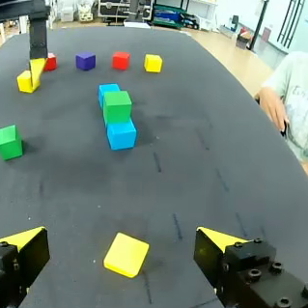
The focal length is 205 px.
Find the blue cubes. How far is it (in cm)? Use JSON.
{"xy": [121, 136], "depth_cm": 24.9}
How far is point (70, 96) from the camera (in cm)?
33.1
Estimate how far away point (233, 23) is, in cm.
337.1
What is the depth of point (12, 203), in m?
0.202
